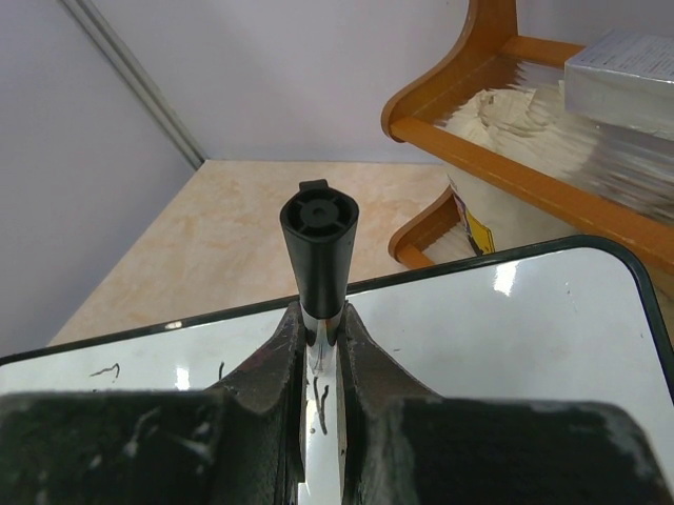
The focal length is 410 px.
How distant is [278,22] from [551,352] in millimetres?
487

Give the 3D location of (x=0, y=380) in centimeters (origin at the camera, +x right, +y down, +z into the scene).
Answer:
(-24.6, 9.1, 29.8)

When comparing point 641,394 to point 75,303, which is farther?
point 75,303

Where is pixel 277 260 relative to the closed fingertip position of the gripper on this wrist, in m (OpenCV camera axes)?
(-0.073, -0.015, 0.389)

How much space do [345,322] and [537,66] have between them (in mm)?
326

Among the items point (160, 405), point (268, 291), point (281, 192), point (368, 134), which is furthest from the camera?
point (281, 192)

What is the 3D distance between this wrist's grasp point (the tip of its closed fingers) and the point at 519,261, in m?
0.098

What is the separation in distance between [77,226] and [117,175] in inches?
4.35

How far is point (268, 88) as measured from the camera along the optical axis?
59.3cm

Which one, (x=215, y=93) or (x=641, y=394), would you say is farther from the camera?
(x=215, y=93)

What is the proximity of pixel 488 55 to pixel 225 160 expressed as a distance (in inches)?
20.73

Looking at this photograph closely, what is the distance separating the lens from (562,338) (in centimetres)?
18.0

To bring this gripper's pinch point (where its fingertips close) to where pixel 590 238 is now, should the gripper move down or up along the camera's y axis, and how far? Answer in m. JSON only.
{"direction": "up", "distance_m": 0.028}

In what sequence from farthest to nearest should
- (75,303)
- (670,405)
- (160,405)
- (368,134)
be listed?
1. (75,303)
2. (368,134)
3. (670,405)
4. (160,405)

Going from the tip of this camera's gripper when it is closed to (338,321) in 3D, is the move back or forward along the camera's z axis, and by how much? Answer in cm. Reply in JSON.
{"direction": "back", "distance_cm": 3.3}

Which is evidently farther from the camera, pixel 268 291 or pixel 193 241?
pixel 193 241

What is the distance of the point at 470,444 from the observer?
0.032 meters

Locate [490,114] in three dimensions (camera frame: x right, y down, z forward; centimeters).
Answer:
(12.0, -11.1, 32.2)

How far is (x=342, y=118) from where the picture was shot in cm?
57.4

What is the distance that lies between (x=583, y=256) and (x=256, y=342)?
170 millimetres

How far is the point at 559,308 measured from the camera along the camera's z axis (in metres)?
0.182

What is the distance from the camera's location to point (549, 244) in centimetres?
18.7

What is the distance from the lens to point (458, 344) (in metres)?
0.194

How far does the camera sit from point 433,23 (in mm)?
416

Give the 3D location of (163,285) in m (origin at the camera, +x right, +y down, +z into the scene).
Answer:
(-0.250, 0.043, 0.594)

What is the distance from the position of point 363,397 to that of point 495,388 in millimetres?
138

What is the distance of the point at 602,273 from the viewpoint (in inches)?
7.02
